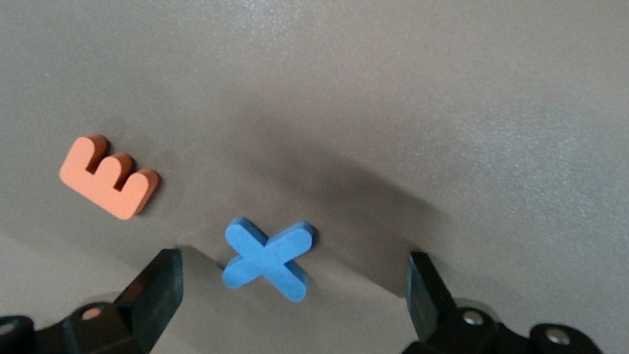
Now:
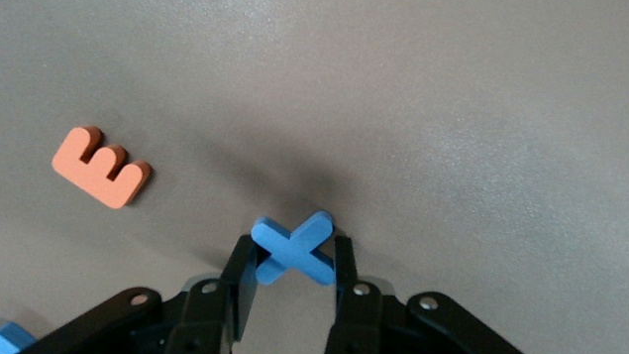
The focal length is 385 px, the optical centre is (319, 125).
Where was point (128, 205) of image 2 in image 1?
[137, 215]
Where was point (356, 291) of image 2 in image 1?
on the gripper
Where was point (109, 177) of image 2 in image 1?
[116, 187]
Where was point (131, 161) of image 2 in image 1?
[137, 169]
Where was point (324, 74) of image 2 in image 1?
[335, 67]
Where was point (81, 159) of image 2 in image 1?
[87, 169]
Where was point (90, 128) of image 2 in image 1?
[95, 137]
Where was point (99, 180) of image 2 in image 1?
[106, 191]
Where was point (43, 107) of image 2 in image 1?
[48, 117]
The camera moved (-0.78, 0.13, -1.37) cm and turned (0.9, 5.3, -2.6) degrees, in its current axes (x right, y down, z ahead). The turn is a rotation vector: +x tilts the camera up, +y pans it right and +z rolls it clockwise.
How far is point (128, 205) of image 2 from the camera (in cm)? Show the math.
In image 1: (137, 215)
Lens distortion: small
Corrected for the turn = (137, 215) rotated by (-0.9, -5.3, 2.6) degrees = (86, 217)
Shift in x = 86 - 128 = -42 px
Pixels from centre = 86 - 319 = -233 px
Depth = (focal length * move right - pixels from centre * move ahead) / shift = (385 * (-0.78) - (-233) * (-1.37)) / (-42) = (-300.3 - 319.21) / (-42) = -619.51 / (-42) = 14.8 cm
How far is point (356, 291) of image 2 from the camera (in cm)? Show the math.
In image 1: it moves with the camera, so can't triangulate
Depth: about 11.7 cm
